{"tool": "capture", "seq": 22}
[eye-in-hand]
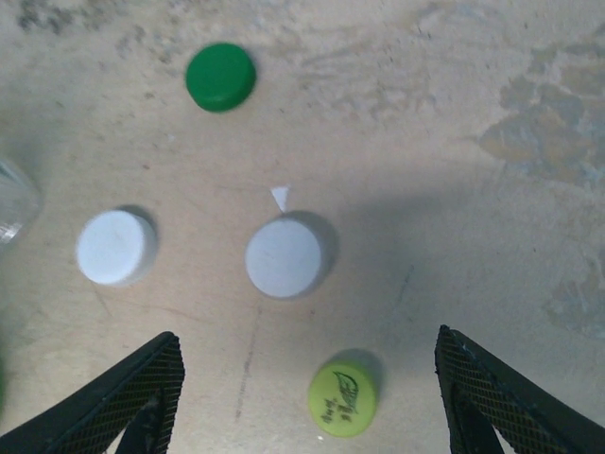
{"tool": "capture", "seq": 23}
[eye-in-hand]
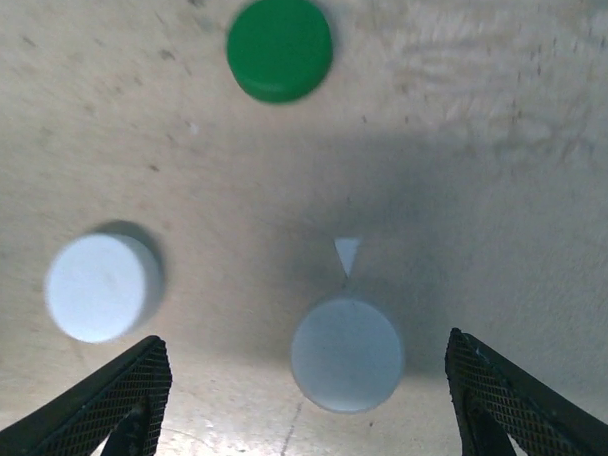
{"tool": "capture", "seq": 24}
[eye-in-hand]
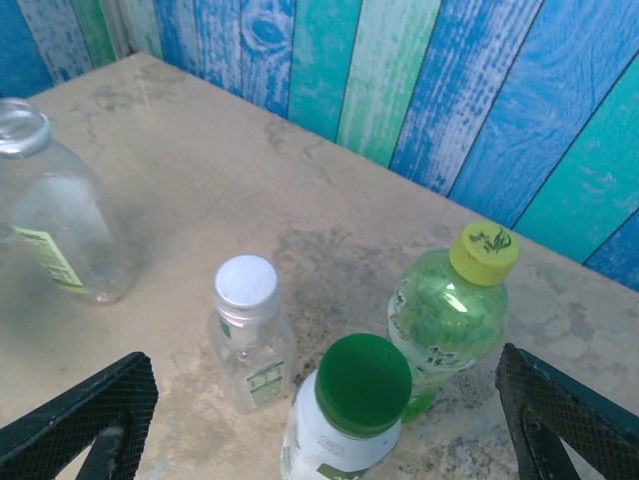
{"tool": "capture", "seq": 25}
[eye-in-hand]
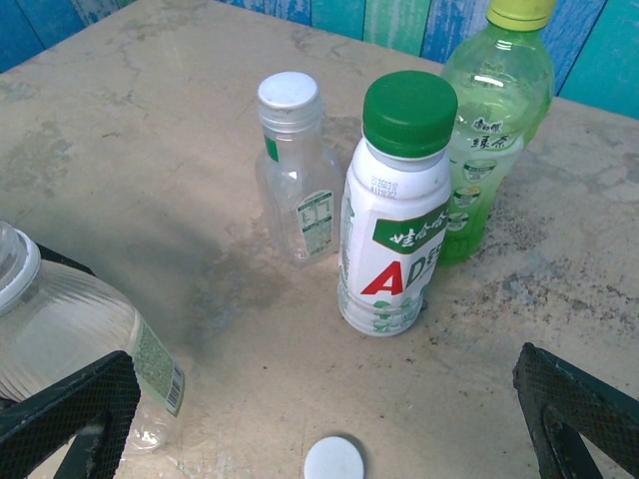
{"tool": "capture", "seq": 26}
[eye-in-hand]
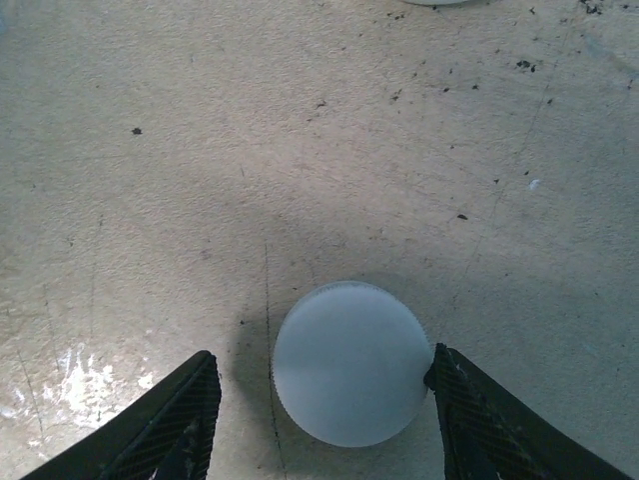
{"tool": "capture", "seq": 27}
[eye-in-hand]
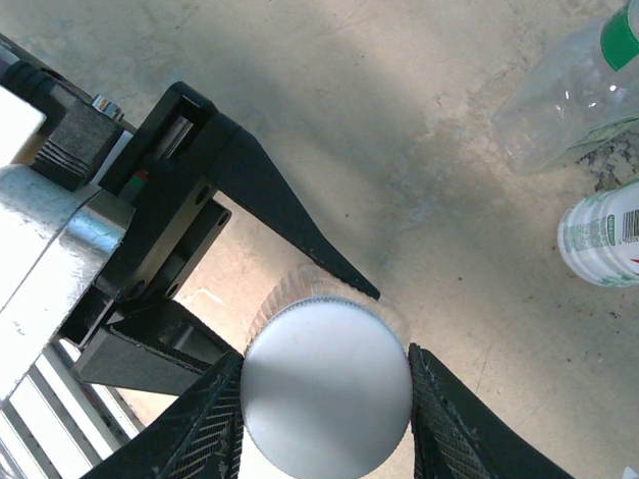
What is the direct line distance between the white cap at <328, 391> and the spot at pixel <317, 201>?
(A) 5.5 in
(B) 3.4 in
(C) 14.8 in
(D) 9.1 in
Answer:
D
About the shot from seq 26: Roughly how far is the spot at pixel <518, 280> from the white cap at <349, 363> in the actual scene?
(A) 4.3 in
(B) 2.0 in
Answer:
B
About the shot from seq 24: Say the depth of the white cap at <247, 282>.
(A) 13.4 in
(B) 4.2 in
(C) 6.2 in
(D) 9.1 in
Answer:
D
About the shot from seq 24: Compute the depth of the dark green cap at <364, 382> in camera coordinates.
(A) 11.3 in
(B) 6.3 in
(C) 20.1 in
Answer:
B
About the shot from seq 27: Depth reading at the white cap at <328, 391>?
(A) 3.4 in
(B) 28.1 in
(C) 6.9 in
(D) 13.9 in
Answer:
A
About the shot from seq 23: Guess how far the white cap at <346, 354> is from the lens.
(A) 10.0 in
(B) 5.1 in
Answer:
B
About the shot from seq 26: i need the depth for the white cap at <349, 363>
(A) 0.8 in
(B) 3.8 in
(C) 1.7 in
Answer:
B
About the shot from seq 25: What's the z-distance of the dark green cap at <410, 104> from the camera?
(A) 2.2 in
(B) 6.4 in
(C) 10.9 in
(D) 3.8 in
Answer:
B
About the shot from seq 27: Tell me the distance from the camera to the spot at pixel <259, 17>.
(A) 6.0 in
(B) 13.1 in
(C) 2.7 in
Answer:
B
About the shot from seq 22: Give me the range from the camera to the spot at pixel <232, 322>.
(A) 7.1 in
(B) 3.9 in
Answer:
A
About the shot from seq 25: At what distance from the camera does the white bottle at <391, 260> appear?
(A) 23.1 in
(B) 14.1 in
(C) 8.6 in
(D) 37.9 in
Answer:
C
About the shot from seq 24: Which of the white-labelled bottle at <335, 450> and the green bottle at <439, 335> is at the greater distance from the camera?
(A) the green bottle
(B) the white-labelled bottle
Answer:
A
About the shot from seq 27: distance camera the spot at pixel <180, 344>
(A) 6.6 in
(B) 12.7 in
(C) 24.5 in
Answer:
A
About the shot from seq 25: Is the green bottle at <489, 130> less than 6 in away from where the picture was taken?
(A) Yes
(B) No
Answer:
B
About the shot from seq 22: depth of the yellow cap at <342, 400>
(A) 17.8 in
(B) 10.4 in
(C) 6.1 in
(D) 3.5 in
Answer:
C
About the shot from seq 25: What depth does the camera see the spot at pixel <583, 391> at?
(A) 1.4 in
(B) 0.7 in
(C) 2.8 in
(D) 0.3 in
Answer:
C
